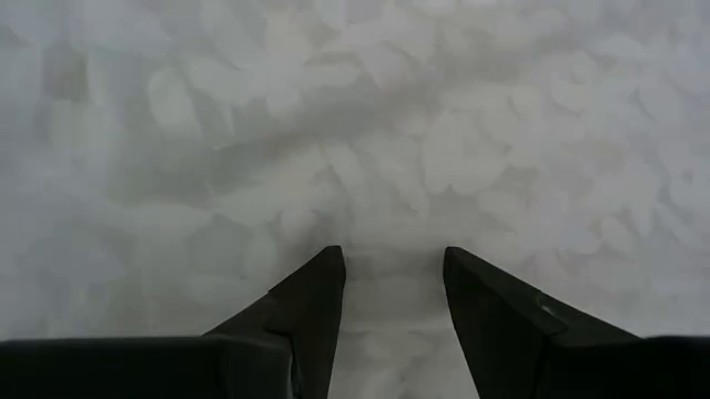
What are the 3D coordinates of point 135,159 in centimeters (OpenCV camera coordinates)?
(-6.5, -1.3, 10.4)

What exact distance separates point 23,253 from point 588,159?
0.179 m

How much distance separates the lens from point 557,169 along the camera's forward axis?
127mm

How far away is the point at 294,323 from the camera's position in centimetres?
6.3

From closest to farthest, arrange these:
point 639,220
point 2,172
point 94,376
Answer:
1. point 94,376
2. point 2,172
3. point 639,220

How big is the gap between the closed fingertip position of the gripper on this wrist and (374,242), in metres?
0.010

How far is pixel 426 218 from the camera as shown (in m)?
0.118

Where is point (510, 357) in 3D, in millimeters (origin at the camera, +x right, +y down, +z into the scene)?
(29, 30, 68)

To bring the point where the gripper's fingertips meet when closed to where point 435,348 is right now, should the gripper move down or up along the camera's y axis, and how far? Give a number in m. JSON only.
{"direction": "down", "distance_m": 0.028}

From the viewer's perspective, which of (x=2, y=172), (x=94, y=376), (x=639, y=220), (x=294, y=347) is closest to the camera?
(x=94, y=376)

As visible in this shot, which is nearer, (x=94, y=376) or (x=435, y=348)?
(x=94, y=376)

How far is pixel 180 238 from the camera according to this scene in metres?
0.104

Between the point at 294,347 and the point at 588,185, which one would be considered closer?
the point at 294,347

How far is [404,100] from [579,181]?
7.1 cm

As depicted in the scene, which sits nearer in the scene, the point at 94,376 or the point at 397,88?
the point at 94,376

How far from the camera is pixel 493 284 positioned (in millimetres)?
78

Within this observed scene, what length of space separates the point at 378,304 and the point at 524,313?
5.5cm

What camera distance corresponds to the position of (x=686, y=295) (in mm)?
134

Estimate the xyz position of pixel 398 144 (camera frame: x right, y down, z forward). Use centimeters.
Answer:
(1.3, -1.9, 11.8)

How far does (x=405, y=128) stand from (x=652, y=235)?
0.103 m

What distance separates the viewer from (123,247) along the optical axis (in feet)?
0.333

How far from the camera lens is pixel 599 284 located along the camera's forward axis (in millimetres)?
127

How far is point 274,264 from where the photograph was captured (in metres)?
0.109

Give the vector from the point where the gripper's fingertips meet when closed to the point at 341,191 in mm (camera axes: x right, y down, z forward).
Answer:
(-15, -23, 4)

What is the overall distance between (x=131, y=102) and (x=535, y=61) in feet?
0.442

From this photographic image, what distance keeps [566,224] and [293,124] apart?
10.0cm

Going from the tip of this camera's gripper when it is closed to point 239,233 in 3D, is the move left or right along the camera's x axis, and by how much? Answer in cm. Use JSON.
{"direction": "left", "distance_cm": 4.6}
